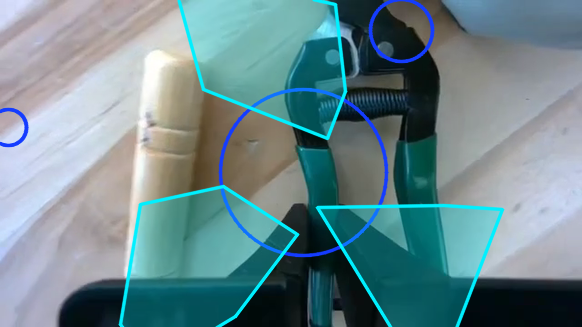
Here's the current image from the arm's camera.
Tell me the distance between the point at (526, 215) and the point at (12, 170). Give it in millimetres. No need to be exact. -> 185 millimetres.
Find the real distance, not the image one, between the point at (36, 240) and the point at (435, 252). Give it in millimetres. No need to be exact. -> 140 millimetres.
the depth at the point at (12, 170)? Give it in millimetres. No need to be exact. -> 99 millimetres.
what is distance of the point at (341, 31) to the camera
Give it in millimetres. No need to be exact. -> 86 millimetres.
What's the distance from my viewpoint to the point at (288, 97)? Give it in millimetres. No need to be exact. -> 89 millimetres.
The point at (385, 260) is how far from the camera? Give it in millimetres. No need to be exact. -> 66 millimetres.
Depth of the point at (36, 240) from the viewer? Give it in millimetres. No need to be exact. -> 106 millimetres.
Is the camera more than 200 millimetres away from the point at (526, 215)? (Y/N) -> N.
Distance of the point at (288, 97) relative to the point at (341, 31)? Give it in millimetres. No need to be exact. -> 25 millimetres.
